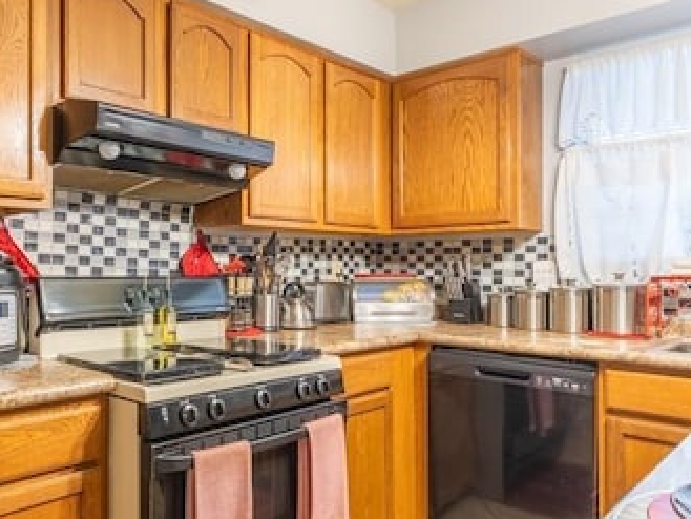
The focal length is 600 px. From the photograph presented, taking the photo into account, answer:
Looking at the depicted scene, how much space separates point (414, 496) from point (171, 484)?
1344 mm

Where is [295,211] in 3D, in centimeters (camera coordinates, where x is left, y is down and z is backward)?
(22, -20, -249)

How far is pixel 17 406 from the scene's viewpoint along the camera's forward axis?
122 centimetres

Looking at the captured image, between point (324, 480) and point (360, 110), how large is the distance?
1.74 meters

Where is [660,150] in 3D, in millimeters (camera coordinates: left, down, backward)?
(-1229, -438, -2712)

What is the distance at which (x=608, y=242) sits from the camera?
282cm

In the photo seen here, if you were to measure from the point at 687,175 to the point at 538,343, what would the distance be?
0.97m

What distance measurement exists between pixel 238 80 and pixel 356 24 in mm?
818

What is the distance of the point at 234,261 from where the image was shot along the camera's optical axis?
2564 millimetres

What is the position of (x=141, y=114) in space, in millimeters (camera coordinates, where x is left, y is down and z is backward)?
(600, -425, -1682)

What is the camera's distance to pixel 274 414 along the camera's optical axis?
168 centimetres

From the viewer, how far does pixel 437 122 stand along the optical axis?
2.92m

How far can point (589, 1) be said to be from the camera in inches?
101

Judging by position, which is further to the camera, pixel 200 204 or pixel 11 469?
pixel 200 204

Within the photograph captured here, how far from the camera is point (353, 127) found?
283 cm

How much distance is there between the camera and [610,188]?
9.24ft

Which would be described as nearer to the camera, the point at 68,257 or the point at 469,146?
the point at 68,257

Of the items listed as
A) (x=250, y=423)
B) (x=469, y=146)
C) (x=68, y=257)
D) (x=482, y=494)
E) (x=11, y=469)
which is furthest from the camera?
(x=469, y=146)

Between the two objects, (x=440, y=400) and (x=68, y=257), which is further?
(x=440, y=400)

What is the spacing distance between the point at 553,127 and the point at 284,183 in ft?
4.31

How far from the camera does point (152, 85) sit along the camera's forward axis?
1.92 m

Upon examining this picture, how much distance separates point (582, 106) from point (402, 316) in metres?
1.20

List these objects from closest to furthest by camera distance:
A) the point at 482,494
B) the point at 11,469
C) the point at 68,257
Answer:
the point at 11,469 → the point at 68,257 → the point at 482,494
